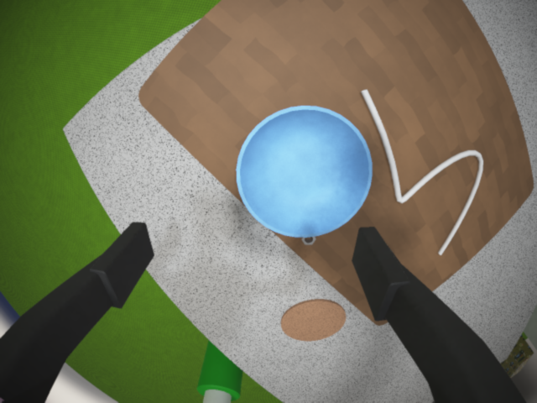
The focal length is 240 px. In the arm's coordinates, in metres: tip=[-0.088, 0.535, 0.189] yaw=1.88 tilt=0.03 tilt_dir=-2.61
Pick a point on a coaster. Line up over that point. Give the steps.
Coaster: at (313, 320)
Going straight down, the gripper lands at: (261, 178)
Gap right in the picture: about 0.066 m
Gap up in the picture: about -0.194 m
Picture right, in the arm's axes = (cos(yaw), sin(yaw)) = (cos(1.88), sin(1.88)) = (-0.304, 0.953)
Picture up, in the arm's axes = (-sin(yaw), cos(yaw)) = (-0.953, -0.304)
Move = gap right * picture right + gap up * picture up = 0.066 * (-0.304, 0.953) + (-0.194) * (-0.953, -0.304) = (0.165, 0.122) m
Target = tip + move = (-0.088, 0.535) + (0.165, 0.122) = (0.077, 0.657) m
Distance to move = sqrt(0.165^2 + 0.122^2) = 0.205 m
Lined up before the move (within 0.02 m)? 0.205 >= 0.02, so no
